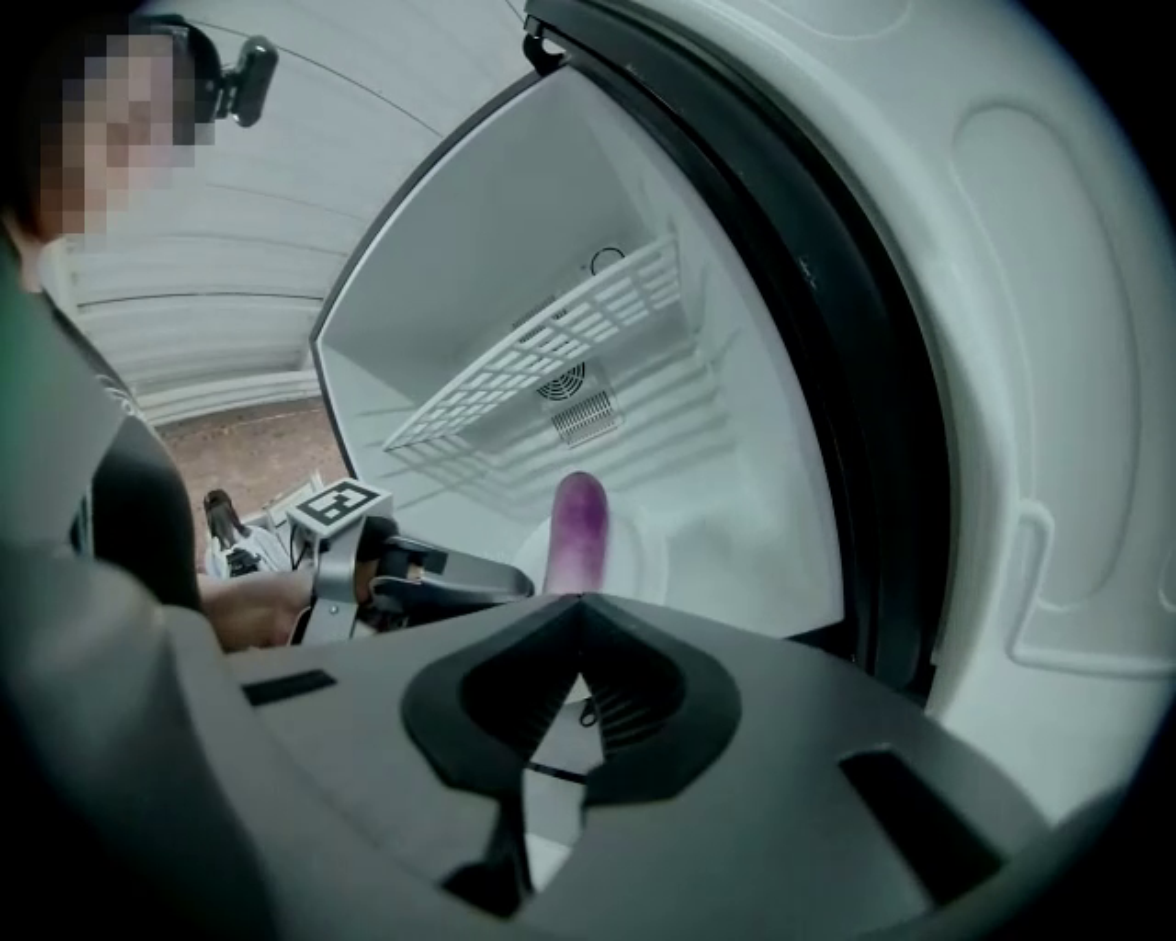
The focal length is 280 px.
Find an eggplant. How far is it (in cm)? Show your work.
Location: (579, 528)
Endpoints: (550, 531), (609, 537)
Apparent size = √((609 − 550)² + (537 − 531)²) = 59 px
Actual size ≈ 4.1 cm
Distance = focal length × actual size / apparent size = 280 × 4.1 / 59 = 19.5 cm
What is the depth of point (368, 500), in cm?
17.6
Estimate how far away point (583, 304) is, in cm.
19.1
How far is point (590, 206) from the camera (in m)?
0.236
